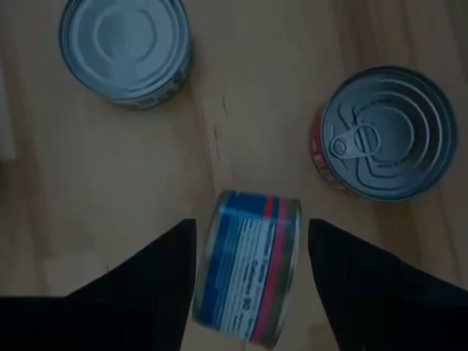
tool tip to the can @ (383,133), in tool frame
A) 9.0 cm left, 1.2 cm up, 10.2 cm forward
B) 9.0 cm right, 1.2 cm up, 10.2 cm forward
B)
tool tip to the tin @ (126,45), in tool frame
A) 7.3 cm left, 6.4 cm up, 12.4 cm forward
B) 7.3 cm left, 6.4 cm down, 12.4 cm forward
C) 7.3 cm right, 6.4 cm down, 12.4 cm forward
D) 7.3 cm right, 6.4 cm up, 12.4 cm forward
A)
